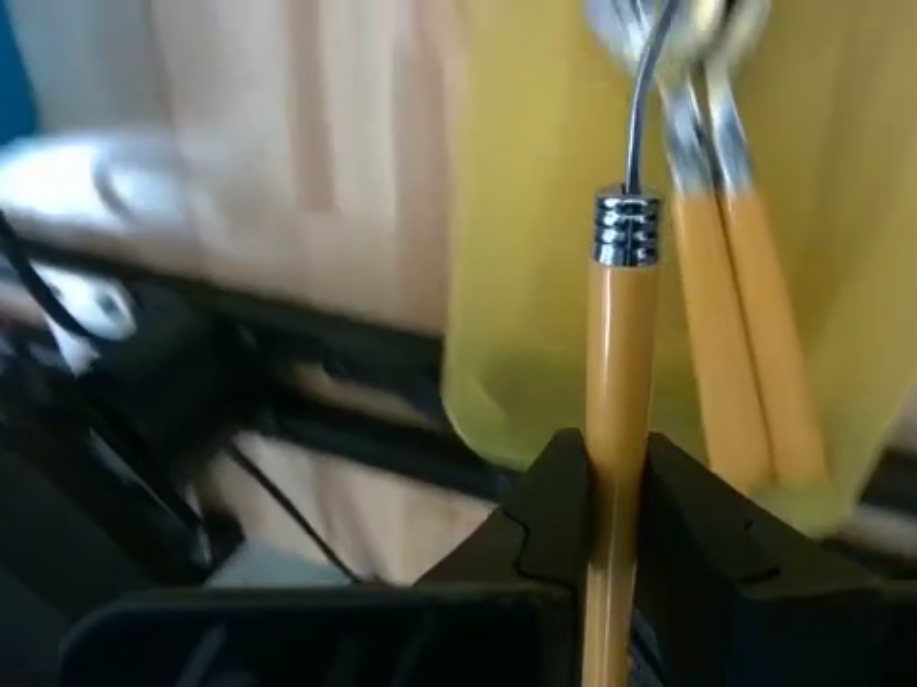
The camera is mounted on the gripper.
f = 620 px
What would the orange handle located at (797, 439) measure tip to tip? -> 92 mm
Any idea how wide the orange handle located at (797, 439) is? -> 14 mm
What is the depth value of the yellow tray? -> 182 mm
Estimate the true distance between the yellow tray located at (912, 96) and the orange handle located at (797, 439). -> 108 mm
